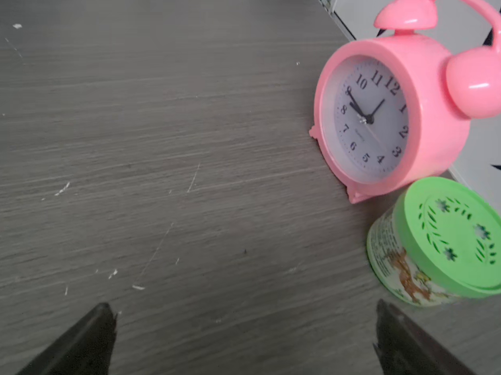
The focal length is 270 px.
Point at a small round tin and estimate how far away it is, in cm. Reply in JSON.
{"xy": [453, 244], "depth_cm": 15.6}
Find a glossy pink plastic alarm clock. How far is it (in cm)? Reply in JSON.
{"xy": [391, 117], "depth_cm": 18.6}
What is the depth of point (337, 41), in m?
0.373
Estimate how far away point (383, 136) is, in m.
0.193
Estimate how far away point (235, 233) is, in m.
0.190
